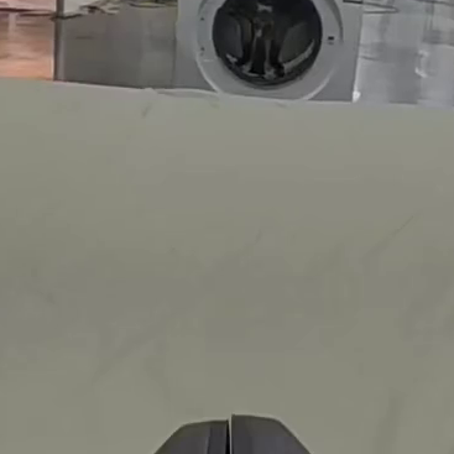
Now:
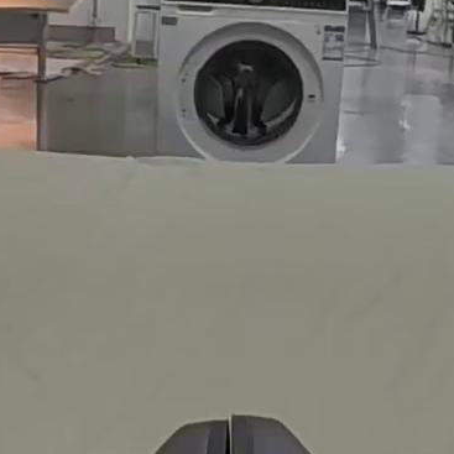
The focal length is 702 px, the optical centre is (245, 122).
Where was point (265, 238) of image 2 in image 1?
[283, 170]
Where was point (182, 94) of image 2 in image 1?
[201, 33]
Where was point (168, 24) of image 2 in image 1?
out of view
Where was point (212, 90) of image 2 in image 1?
[230, 30]
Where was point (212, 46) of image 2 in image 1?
out of view
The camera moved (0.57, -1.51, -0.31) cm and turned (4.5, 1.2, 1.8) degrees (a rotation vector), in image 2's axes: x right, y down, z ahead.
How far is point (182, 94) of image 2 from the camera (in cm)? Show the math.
Match in image 1: (201, 33)
Lens distortion: small
Corrected for the turn = (201, 33) rotated by (-4.5, -1.2, -1.8) degrees = (185, 90)
Parallax in y = 90 - 94 = -4 px, too small to triangulate
Estimated depth ≈ 217.8 cm
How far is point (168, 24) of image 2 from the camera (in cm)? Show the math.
Match in image 1: out of view, so can't triangulate
Estimated depth ≈ 213.0 cm
